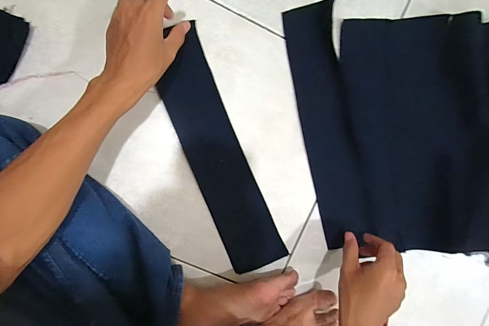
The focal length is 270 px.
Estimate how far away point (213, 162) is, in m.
0.427
